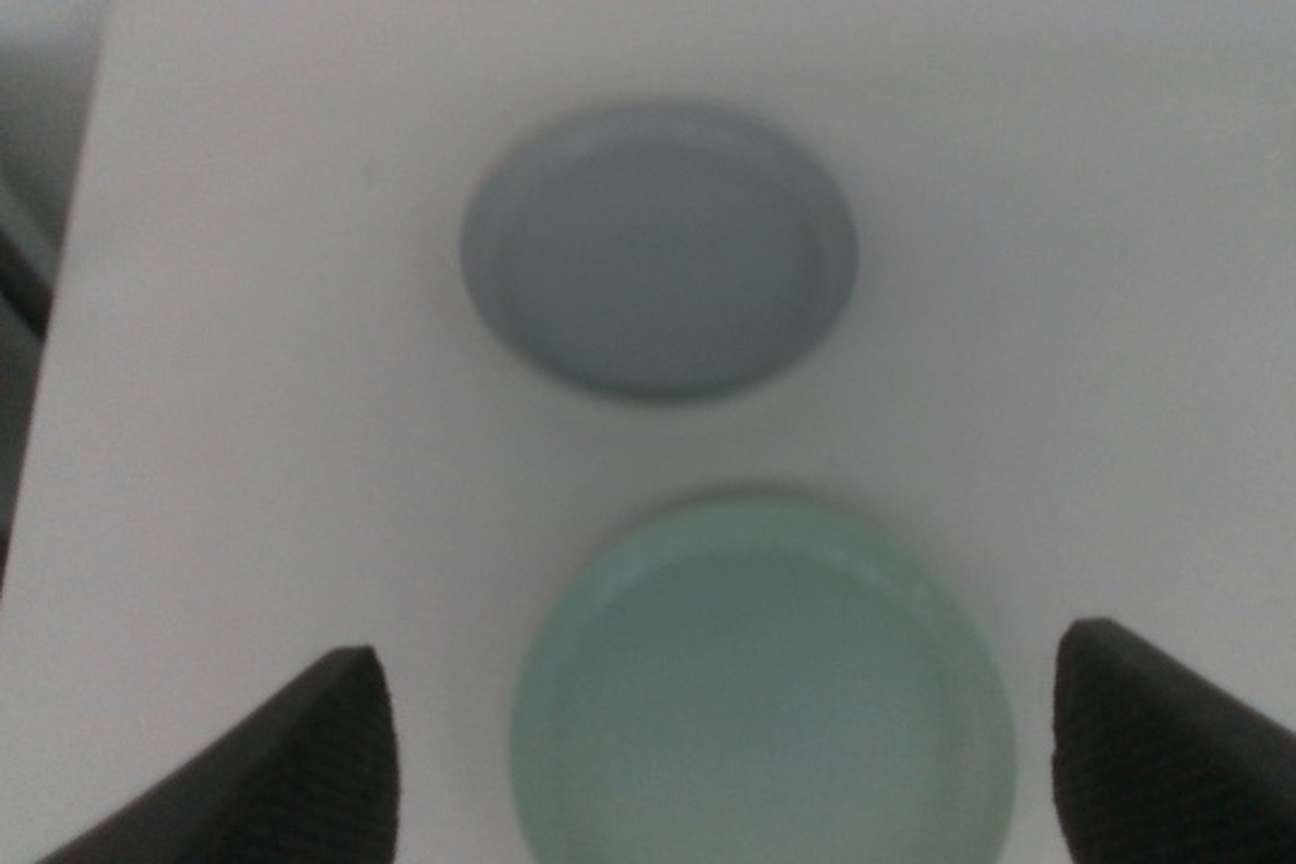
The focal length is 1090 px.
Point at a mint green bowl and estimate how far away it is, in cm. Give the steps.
Location: (764, 721)
Edges: (522, 681), (999, 681)
Apparent span = 999 - 522 = 477 px
True span ≈ 18.7 cm
Distance = focal length · true span / apparent span = 1090 · 18.7 / 477 = 42.7 cm
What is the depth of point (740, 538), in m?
0.456
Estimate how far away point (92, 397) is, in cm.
47.8
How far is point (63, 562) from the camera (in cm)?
44.2
